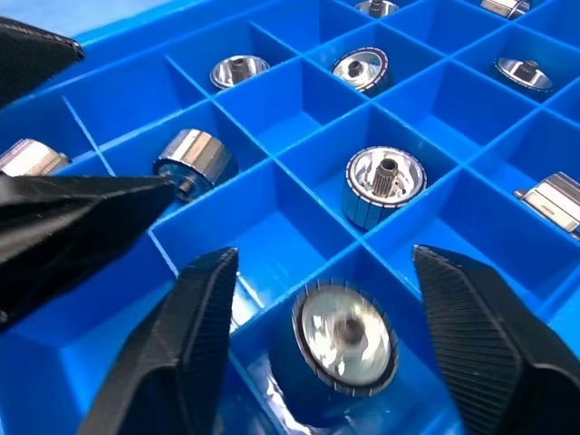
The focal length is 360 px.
how wide the shiny ribbed metal roller at x=333, y=355 is, in centimetres? Number only. 3.9
Which one is deeper in the image, the shiny ribbed metal roller at x=333, y=355 or the shiny silver roller at x=385, y=177? shiny silver roller
camera to the blue tray distance pls
In centimetres, please. Number only. 20.7
